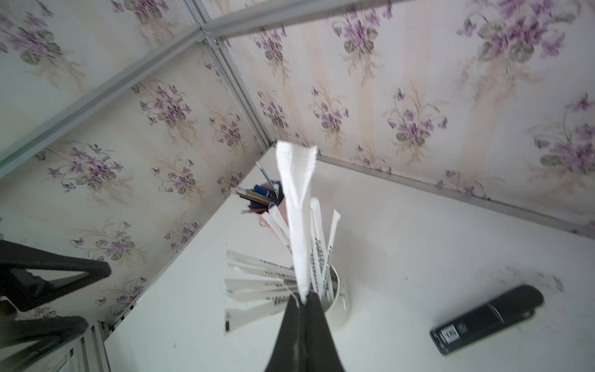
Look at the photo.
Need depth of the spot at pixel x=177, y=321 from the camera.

The spot at pixel x=177, y=321 sits about 50.1 centimetres away.

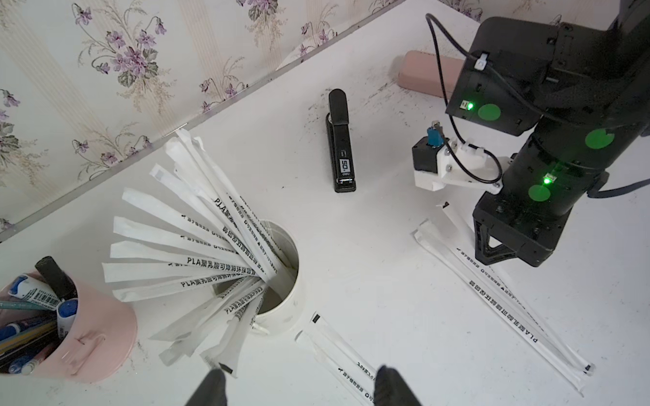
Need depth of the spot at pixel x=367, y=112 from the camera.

The spot at pixel x=367, y=112 sits about 57.3 centimetres away.

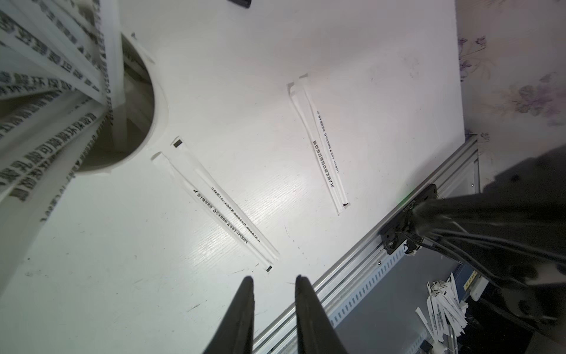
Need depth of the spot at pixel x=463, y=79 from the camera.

The spot at pixel x=463, y=79 sits about 53.3 centimetres away.

